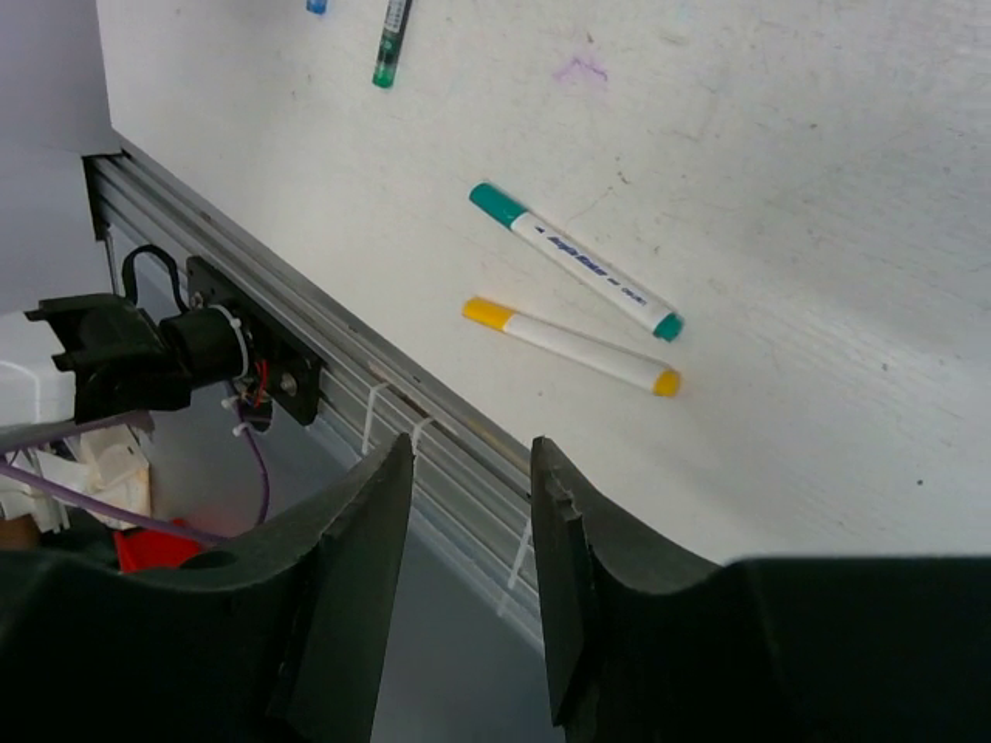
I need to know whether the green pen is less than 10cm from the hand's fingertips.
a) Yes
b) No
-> b)
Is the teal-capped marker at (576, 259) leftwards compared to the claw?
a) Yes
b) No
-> b)
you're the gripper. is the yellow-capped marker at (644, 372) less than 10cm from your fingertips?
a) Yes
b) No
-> b)
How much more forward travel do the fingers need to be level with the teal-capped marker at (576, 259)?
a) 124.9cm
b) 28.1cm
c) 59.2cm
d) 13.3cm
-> d)
